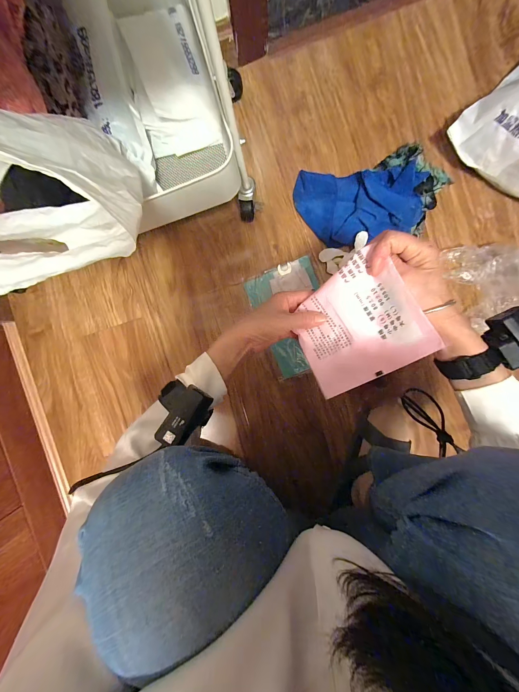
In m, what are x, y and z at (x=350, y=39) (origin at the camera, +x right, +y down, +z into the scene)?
(0.169, -0.573, 0.467)

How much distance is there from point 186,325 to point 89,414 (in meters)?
0.284

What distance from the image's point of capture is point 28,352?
0.548 meters

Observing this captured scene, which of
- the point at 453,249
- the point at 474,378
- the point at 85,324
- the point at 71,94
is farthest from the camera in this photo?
the point at 85,324

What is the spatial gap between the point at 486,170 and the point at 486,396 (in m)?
0.421

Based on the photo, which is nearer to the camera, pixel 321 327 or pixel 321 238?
pixel 321 327

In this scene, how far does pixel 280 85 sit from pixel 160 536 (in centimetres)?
70.9

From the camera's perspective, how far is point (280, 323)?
13.38 inches

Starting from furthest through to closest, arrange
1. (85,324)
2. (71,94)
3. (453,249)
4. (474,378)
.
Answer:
(85,324)
(453,249)
(71,94)
(474,378)

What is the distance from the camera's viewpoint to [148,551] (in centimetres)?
13.3

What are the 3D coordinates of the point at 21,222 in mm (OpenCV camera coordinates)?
(-232, -120, 244)

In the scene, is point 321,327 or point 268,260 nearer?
point 321,327

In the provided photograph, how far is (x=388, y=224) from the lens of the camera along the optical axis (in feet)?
1.426

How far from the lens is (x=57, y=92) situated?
0.999ft

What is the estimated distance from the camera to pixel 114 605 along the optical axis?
125 mm

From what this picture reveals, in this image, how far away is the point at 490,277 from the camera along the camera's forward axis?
0.453m

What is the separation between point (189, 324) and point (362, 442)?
0.421 metres

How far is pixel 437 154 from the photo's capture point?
0.470 metres

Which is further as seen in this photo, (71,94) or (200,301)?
(200,301)

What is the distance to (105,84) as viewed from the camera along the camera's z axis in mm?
337

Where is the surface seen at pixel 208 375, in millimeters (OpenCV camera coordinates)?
(-66, 38, 326)

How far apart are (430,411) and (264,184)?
0.548 meters

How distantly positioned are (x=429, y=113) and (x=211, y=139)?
41.9 cm
